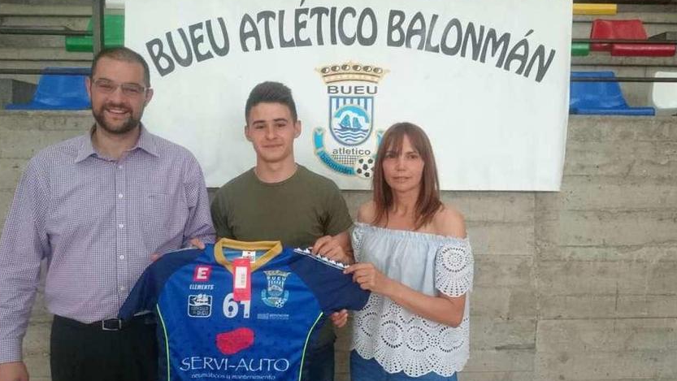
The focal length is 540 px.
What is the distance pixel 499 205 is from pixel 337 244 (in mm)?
1370

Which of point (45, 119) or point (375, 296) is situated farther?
point (45, 119)

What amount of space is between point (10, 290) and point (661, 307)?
358 cm

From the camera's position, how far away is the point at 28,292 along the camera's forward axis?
2.37 metres

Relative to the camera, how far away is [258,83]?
307 centimetres

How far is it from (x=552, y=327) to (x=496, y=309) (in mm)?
372

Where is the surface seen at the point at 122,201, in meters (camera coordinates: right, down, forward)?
(-0.92, 0.05, 2.33)

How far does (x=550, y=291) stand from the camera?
3.32 meters

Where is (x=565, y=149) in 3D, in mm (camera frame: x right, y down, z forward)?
(1355, -248, 3229)

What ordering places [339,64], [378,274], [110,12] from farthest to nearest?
[110,12] > [339,64] > [378,274]

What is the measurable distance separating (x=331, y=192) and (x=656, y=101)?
11.8 feet

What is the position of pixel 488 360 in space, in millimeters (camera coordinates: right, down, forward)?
(919, 1038, 3312)

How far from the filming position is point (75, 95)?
364 centimetres

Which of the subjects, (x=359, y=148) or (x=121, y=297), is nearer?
(x=121, y=297)

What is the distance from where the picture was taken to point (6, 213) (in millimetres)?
3191

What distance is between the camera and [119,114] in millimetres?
2295

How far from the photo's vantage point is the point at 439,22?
3.09m

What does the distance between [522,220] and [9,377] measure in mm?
2752

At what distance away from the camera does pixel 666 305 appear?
133 inches

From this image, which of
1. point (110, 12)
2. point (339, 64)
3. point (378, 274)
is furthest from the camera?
point (110, 12)

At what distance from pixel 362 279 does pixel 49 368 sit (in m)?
2.25

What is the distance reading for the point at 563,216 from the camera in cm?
330
